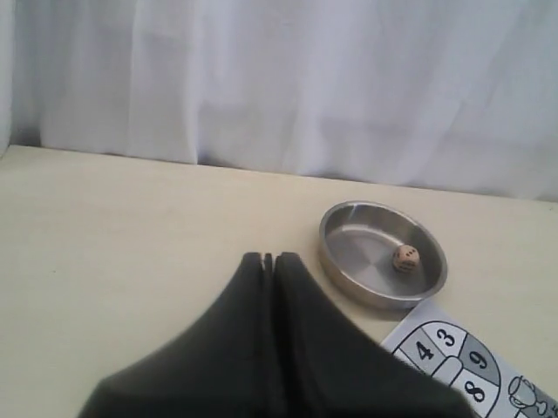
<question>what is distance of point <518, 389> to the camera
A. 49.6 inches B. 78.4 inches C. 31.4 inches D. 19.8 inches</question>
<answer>D.</answer>
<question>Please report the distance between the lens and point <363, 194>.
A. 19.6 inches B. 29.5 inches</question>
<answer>B.</answer>
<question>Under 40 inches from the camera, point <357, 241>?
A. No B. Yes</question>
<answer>B.</answer>
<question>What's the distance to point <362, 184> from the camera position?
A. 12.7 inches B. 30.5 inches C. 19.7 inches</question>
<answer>B.</answer>
